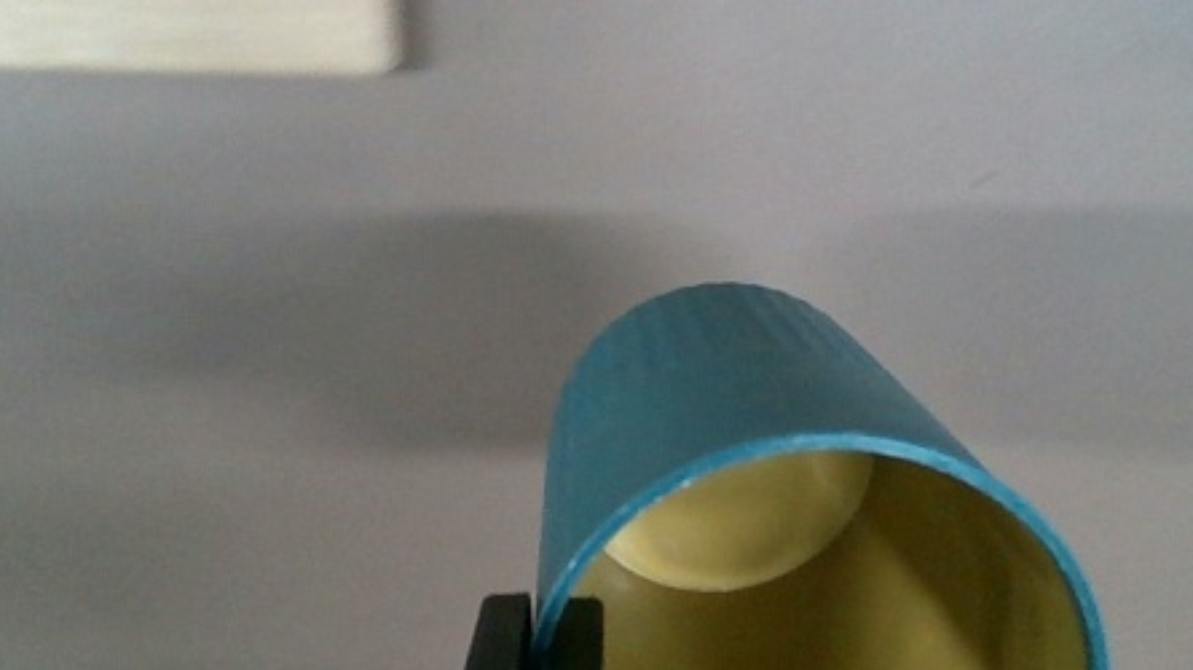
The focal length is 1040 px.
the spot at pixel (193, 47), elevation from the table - 1.5cm
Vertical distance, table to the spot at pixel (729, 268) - 0.0cm
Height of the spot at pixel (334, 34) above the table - 1.6cm
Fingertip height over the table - 18.6cm
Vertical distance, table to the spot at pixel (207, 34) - 1.6cm
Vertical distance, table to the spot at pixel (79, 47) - 1.5cm
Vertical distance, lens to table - 32.2cm
